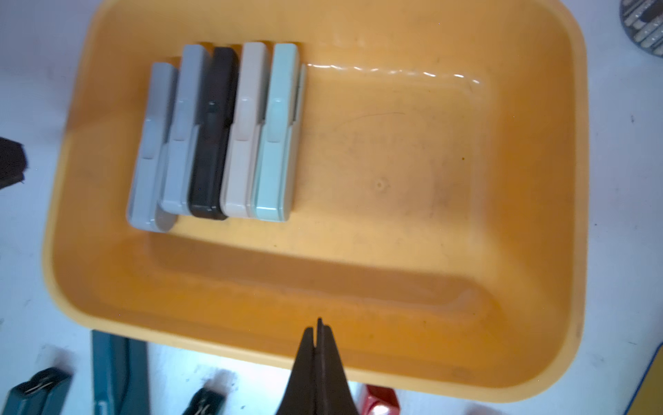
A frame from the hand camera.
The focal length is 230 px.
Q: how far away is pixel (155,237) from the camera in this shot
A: about 22.9 centimeters
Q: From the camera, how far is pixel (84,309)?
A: about 16.5 centimeters
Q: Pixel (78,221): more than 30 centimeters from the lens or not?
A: nope
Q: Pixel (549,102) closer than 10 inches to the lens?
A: yep
